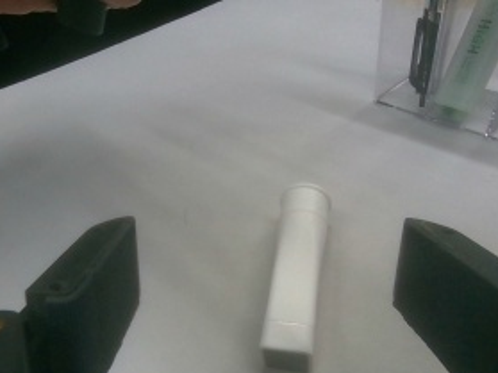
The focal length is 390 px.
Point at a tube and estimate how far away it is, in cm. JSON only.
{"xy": [295, 275], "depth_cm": 16.2}
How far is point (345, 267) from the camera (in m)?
0.188
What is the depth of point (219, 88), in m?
0.346
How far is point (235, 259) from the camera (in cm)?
20.1
